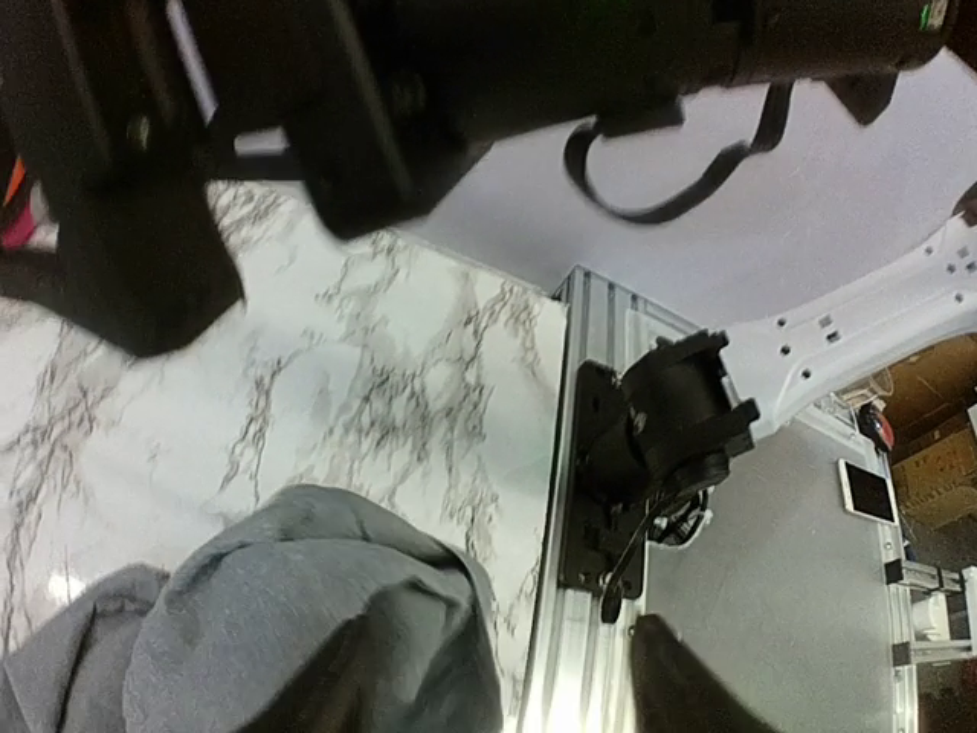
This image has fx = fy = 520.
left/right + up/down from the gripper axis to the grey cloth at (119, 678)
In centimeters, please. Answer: left by 20, down by 14
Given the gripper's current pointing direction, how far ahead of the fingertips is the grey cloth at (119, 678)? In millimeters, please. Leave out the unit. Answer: 42
